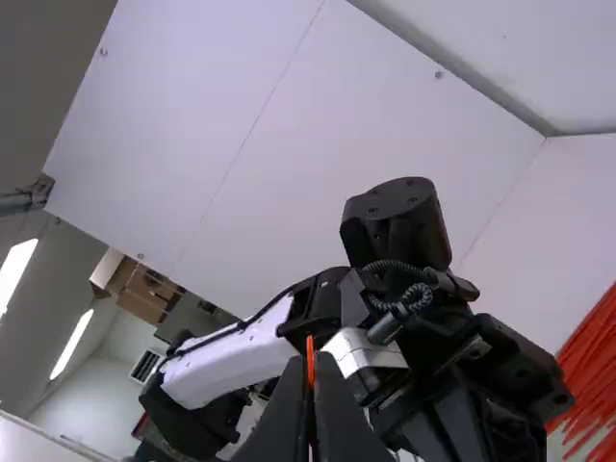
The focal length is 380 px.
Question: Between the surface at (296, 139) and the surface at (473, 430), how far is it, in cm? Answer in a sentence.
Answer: Measured point to point, the surface at (473, 430) and the surface at (296, 139) are 77.7 cm apart.

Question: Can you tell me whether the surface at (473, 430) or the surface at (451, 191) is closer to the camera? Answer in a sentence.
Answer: Out of the surface at (473, 430) and the surface at (451, 191), closest to the camera is the surface at (473, 430).

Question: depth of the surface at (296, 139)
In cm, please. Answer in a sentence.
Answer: The surface at (296, 139) sits 87.9 cm from the camera.

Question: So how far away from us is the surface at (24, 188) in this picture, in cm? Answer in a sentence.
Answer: Along the camera's viewing axis, the surface at (24, 188) is 88.3 cm out.

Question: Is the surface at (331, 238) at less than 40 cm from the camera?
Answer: no

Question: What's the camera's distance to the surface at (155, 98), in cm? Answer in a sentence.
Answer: Relative to the camera, the surface at (155, 98) sits at a depth of 86.9 cm.

